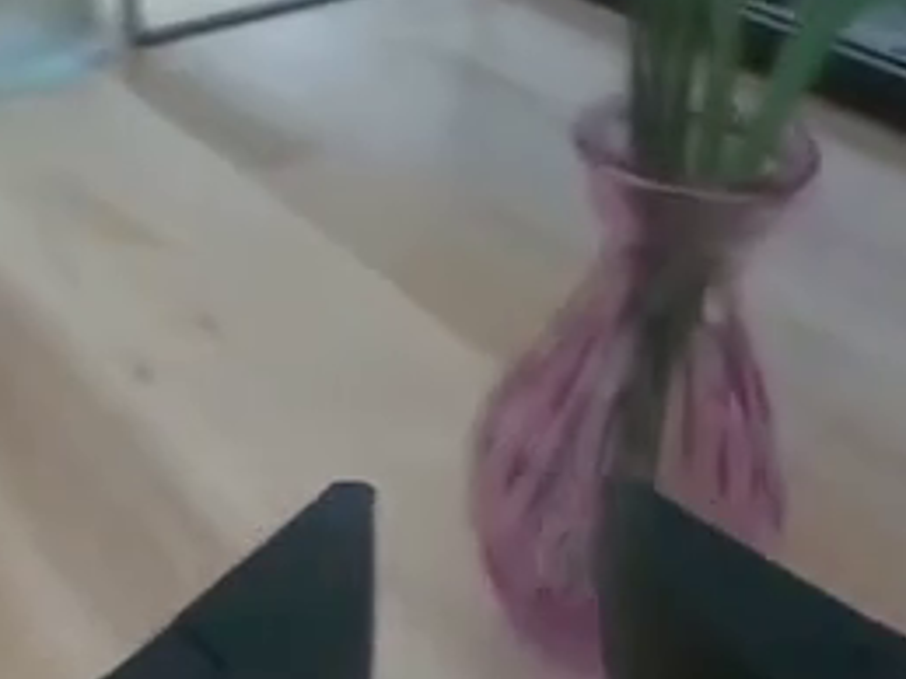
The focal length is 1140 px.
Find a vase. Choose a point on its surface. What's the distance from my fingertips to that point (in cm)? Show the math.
Where the fingertips would meet: pixel (487, 521), depth: about 10.9 cm
Vase: pixel (680, 232), depth: about 17.6 cm
Forward = object depth - fingertip depth = 17.6 - 10.9 = 6.7 cm
Right of the fingertips: about 3.7 cm
Down from the fingertips: about -3.3 cm
Distance = sqrt(forward^2 + right^2 + down^2) = sqrt(6.7^2 + 3.7^2 + (-3.3)^2) = 8.3 cm
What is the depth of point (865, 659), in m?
0.069
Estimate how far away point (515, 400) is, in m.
0.218
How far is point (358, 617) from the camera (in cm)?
8.4
